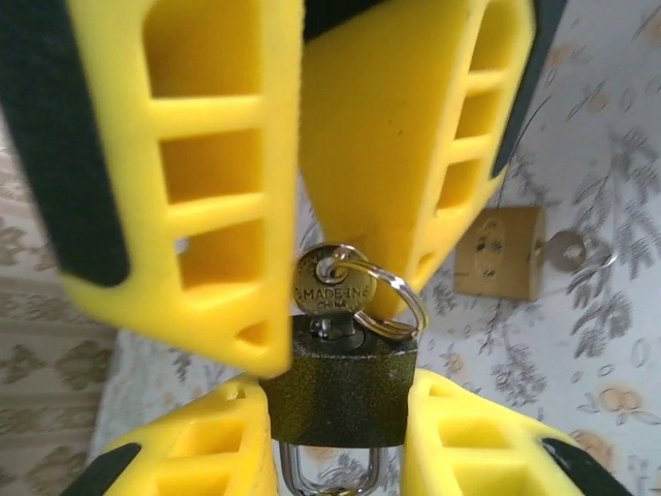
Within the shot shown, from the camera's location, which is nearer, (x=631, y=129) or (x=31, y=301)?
(x=631, y=129)

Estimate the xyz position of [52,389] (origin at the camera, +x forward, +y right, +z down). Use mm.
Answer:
(520, -368, 183)

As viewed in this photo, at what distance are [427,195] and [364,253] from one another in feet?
0.067

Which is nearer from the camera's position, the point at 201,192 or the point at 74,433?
the point at 201,192

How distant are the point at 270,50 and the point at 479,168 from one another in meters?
0.046

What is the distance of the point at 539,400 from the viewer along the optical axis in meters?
0.187

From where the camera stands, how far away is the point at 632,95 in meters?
0.188

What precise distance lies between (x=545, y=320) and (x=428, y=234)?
6.12 inches

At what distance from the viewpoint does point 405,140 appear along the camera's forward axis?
2.54 inches

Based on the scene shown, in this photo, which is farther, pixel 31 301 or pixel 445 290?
pixel 31 301

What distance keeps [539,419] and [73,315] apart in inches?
22.22

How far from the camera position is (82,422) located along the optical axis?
0.546 metres

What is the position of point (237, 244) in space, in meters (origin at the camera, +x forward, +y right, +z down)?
(0.048, -0.011, -0.001)

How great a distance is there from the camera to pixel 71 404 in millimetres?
536

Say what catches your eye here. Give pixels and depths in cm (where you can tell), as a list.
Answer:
- dark padlock (346, 384): 7.3 cm
- brass key (333, 282): 7.7 cm
- split ring (398, 310)

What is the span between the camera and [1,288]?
47.9 centimetres

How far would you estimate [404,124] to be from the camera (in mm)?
64

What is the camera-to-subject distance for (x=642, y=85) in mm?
187
